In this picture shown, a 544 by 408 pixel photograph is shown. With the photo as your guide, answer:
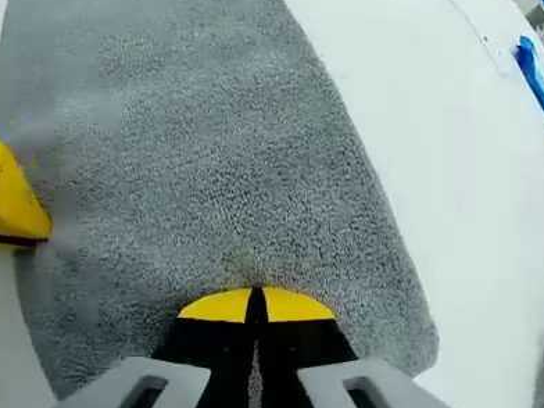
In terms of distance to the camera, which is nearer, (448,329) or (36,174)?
(36,174)

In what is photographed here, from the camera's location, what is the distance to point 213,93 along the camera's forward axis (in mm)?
141

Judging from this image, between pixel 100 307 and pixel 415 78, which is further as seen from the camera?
pixel 415 78

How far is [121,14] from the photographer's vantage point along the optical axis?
5.33 inches

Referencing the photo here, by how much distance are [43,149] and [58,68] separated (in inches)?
2.01

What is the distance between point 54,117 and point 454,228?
252 millimetres

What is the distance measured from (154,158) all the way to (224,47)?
80 millimetres

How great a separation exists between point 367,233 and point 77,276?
0.138m

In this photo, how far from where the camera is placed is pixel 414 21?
0.723ft

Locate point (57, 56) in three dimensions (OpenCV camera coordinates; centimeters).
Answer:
(-12.4, -8.1, 11.9)

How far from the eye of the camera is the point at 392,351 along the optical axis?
0.410 ft

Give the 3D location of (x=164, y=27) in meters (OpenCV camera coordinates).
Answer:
(-0.063, -0.104, 0.142)

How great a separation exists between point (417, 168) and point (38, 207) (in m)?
0.207

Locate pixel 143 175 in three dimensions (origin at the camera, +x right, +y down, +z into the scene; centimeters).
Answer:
(-5.7, -1.2, 12.2)

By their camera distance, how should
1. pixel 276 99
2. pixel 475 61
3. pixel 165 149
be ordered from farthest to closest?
pixel 475 61 > pixel 276 99 > pixel 165 149

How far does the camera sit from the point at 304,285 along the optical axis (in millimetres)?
128

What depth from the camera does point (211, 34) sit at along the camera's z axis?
0.495 feet

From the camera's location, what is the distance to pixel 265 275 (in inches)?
4.93

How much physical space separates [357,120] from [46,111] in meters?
0.176

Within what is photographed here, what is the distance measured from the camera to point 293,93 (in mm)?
155

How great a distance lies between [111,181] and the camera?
0.117 meters

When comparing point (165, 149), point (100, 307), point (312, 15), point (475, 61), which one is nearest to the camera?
point (100, 307)
